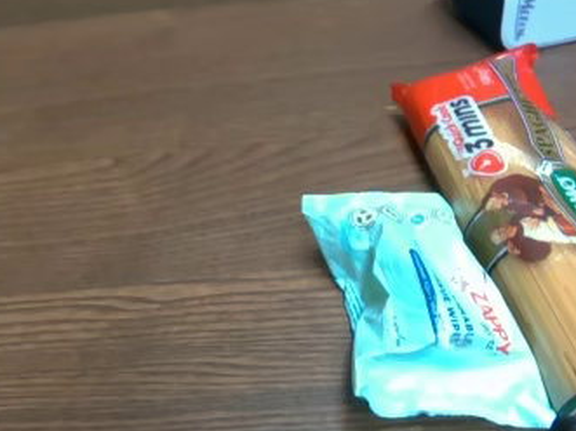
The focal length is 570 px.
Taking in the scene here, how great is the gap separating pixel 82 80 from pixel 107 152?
0.376 ft

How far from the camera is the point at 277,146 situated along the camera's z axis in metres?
0.391

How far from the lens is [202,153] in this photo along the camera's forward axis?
0.389 metres

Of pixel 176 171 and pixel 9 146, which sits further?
pixel 9 146

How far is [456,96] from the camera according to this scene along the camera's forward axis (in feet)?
1.179

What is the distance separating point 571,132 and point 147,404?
319 millimetres

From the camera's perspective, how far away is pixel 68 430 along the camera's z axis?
9.36 inches

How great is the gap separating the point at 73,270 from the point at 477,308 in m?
0.212

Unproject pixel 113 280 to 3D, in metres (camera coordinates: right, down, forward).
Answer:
(-0.097, 0.036, 0.304)

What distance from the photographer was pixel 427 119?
14.20 inches

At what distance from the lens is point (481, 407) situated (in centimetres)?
23.2

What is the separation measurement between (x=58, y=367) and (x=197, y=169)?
0.163 m

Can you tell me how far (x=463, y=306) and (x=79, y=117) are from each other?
321mm

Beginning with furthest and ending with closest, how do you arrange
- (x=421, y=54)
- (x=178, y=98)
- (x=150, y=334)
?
(x=421, y=54) > (x=178, y=98) > (x=150, y=334)

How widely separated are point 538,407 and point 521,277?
5.7 cm

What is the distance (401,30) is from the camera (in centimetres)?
51.5

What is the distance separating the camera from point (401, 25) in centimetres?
52.1

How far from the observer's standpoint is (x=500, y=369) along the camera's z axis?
0.237 metres

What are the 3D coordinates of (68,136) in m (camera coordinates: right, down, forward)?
(-0.165, -0.059, 0.413)

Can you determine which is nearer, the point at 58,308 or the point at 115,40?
the point at 58,308

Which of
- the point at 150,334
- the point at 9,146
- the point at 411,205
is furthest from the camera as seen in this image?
the point at 9,146

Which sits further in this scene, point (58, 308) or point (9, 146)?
point (9, 146)

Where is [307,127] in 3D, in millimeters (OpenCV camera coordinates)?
(12, -62, 408)
